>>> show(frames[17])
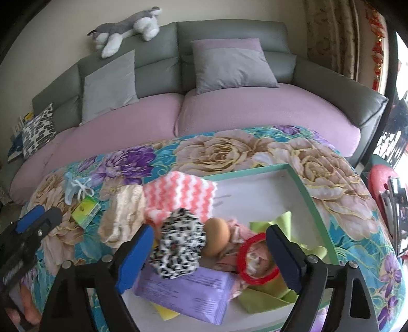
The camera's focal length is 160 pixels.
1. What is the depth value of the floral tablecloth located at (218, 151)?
35.0 cm.
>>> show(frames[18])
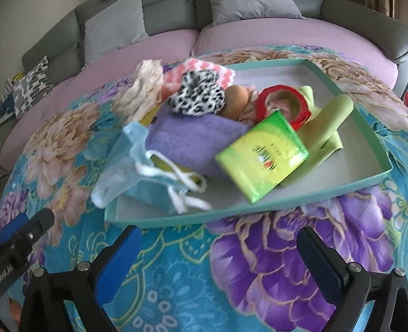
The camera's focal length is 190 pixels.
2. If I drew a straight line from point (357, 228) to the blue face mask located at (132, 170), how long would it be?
19.8 cm.
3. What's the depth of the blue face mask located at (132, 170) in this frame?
13.1 cm.
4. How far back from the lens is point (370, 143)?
14.5 cm.
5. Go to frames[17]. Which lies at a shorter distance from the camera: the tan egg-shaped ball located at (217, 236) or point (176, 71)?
The tan egg-shaped ball located at (217, 236).
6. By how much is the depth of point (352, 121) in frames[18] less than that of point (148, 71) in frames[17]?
63.7 cm.
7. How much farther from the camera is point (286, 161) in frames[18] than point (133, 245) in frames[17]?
5.2 cm.
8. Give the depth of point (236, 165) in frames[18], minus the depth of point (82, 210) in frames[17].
-11.4 cm.
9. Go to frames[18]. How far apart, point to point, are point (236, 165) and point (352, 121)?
17.4 cm.
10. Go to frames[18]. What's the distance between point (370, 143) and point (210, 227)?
20.0 cm.
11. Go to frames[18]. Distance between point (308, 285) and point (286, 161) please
10.2 cm.
